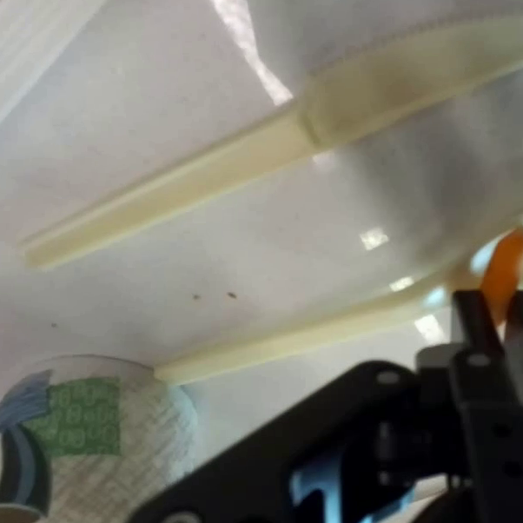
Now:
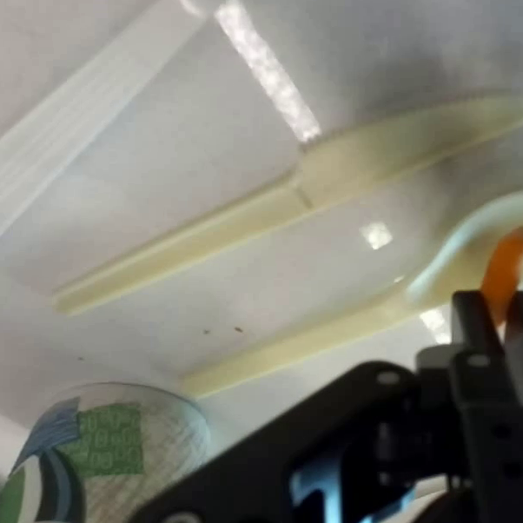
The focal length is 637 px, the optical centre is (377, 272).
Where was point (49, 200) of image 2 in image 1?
[18, 127]
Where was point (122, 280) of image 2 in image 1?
[102, 230]
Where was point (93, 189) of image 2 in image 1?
[69, 115]
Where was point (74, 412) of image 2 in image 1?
[44, 385]
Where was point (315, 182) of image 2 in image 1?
[325, 114]
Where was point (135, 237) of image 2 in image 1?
[116, 177]
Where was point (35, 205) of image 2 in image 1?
[1, 133]
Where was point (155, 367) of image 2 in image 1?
[138, 338]
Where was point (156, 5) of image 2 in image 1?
out of view
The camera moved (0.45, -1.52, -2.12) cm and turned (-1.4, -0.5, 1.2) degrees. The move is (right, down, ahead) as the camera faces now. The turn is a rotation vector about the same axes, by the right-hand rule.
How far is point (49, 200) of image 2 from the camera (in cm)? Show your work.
Match in image 1: (18, 127)
Lens distortion: small
With the camera's turn undone = (18, 127) rotated by (1.4, 0.5, -1.2) degrees = (20, 119)
Shift in y = 119 - 200 = -81 px
Pixels from centre = 119 - 272 = -153 px
Depth = (focal length × move down - pixels from centre × move ahead) / shift = (637 × (-1.52) - (-153) × (-2.12)) / (-81) = (-968.24 - 324.36) / (-81) = -1292.6 / (-81) = 16.0 cm
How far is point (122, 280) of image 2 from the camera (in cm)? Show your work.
Match in image 1: (102, 230)
Lens distortion: small
With the camera's turn undone = (102, 230) rotated by (1.4, 0.5, -1.2) degrees = (107, 220)
Shift in y = 220 - 280 = -60 px
Pixels from centre = 220 - 272 = -52 px
Depth = (focal length × move down - pixels from centre × move ahead) / shift = (637 × (-1.52) - (-52) × (-2.12)) / (-60) = (-968.24 - 110.24) / (-60) = -1078.48 / (-60) = 18.0 cm
